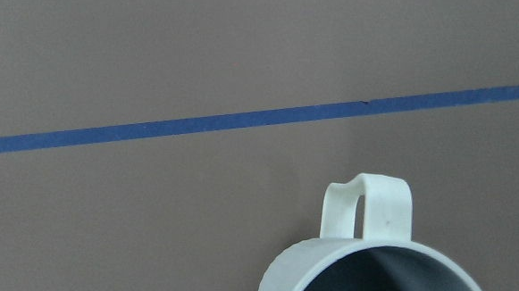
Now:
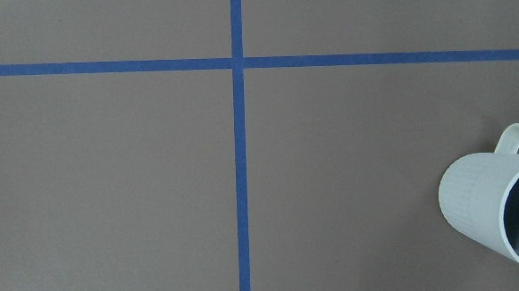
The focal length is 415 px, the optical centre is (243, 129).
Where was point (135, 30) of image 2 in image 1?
out of view
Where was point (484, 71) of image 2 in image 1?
[307, 136]
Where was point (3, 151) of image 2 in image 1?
out of view
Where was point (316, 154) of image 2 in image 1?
[67, 279]
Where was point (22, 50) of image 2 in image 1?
out of view
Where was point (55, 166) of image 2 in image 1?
out of view
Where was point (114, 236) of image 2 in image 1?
out of view
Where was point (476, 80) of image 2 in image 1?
[297, 149]
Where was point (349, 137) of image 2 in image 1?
[117, 248]
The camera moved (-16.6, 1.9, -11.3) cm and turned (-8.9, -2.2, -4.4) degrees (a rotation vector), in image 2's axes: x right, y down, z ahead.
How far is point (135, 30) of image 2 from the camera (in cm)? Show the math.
In image 1: out of view, so can't triangulate
Estimated depth: about 37.2 cm
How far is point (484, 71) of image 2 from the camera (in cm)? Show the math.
In image 1: (307, 136)
Lens distortion: small
With the camera's turn undone = (307, 136) rotated by (8.9, 2.2, 4.4) degrees = (326, 77)
Disparity in x = 326 - 484 = -158 px
Pixels from centre = 326 - 243 = 83 px
Depth = (focal length * move right - pixels from centre * move ahead) / disparity = (415 * (-16.6) - 83 * (-11.3)) / (-158) = (-6889 - (-937.9)) / (-158) = -5951.1 / (-158) = 37.7 cm
